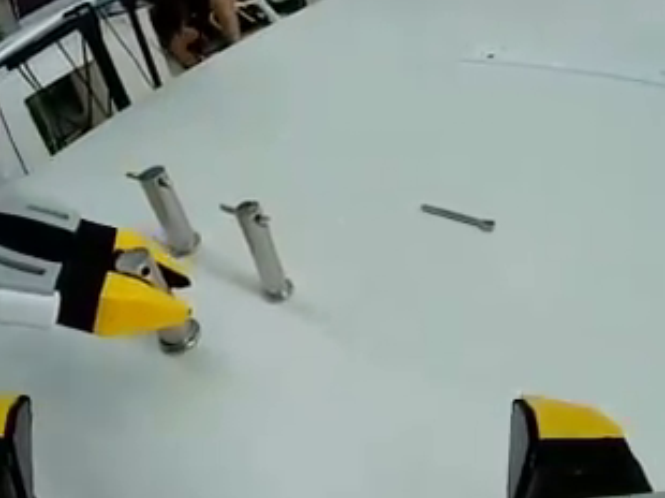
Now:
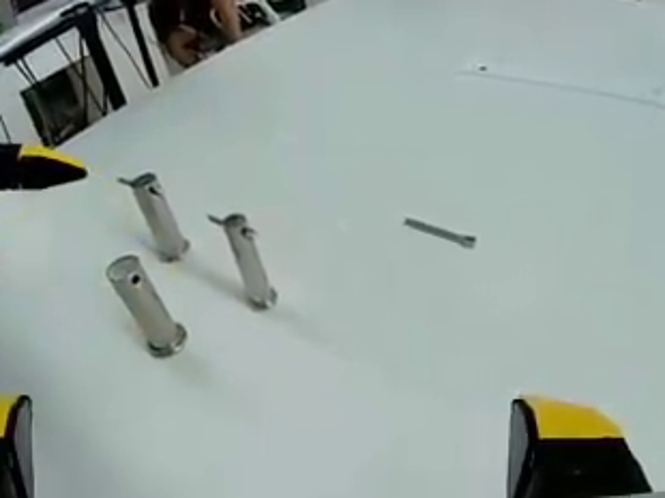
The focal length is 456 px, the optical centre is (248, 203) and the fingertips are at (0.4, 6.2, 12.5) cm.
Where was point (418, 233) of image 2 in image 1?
[435, 218]
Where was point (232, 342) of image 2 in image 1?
[247, 335]
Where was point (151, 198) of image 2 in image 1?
[160, 191]
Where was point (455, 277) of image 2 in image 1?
[470, 264]
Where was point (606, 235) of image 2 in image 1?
[619, 215]
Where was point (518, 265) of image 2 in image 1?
[529, 249]
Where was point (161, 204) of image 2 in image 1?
[171, 197]
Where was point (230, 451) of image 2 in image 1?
[248, 447]
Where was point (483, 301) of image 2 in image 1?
[501, 285]
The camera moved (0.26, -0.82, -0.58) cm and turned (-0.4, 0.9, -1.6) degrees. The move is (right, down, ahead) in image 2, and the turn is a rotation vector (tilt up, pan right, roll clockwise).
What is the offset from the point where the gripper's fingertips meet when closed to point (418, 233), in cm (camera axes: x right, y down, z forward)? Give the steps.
In image 1: (435, 218)
Lens distortion: small
Corrected for the turn = (435, 218) rotated by (0.4, -0.9, 1.6) degrees = (426, 220)
Shift in y = 220 − 233 = -13 px
Pixels from centre = 220 − 203 = 17 px
Depth = (focal length × move down − pixels from centre × move ahead) / shift = (456 × (-0.82) − 17 × (-0.58)) / (-13) = (-373.92 − (-9.86)) / (-13) = -364.06 / (-13) = 28.0 cm
Right of the camera ≈ 11.0 cm
Down from the camera ≈ 1.9 cm
Offset = (right, down, depth) − fingertips = (11.0, 1.9, 28.0) − (0.4, 6.2, 12.5) = (10.6, -4.3, 15.5) cm
Between the fingers? no
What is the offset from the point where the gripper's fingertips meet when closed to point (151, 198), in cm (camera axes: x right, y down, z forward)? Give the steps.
In image 1: (160, 191)
Lens distortion: small
Corrected for the turn = (160, 191) rotated by (0.4, -0.9, 1.6) degrees = (153, 185)
Shift in y = 185 − 198 = -13 px
Pixels from centre = 185 − 203 = -18 px
Depth = (focal length × move down − pixels from centre × move ahead) / shift = (456 × (-0.82) − (-18) × (-0.58)) / (-13) = (-373.92 − 10.44) / (-13) = -384.36 / (-13) = 29.6 cm
Right of the camera = (x − centre x) × depth / focal length = (151 − 248) × 29.6 / 456 = -6.3 cm
Down from the camera = (y − centre y) × depth / focal length = (198 − 203) × 29.6 / 456 = -0.3 cm
Offset = (right, down, depth) − fingertips = (-6.3, -0.3, 29.6) − (0.4, 6.2, 12.5) = (-6.7, -6.5, 17.1) cm
Between the fingers? no
